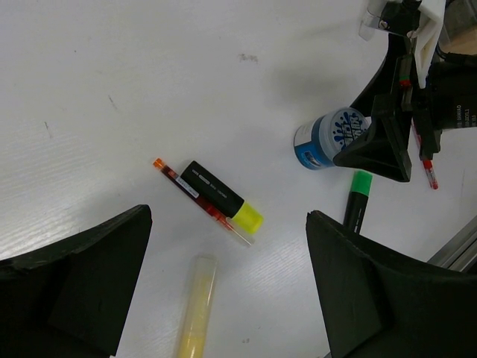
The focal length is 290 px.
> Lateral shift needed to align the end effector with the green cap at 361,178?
177 millimeters right.
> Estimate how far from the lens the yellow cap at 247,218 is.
329 millimeters.
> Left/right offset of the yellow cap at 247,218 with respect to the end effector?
16 millimeters right.
